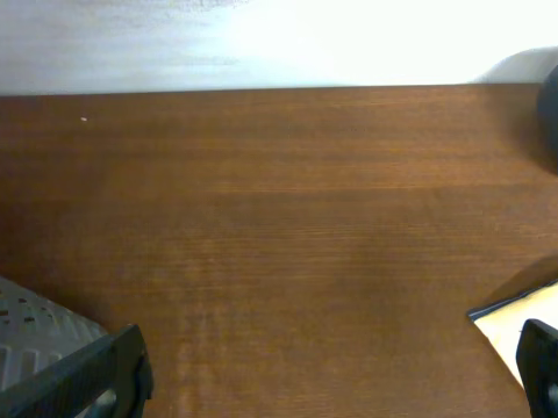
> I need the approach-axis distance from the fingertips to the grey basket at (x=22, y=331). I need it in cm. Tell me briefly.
Roughly 9.3 centimeters.
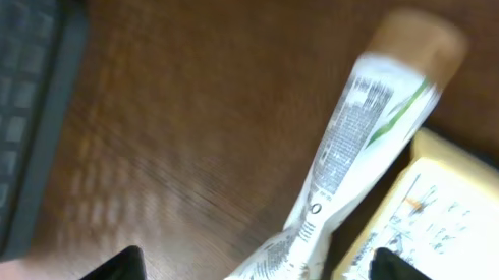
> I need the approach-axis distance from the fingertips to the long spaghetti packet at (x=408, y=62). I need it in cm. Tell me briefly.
Roughly 9.9 centimeters.
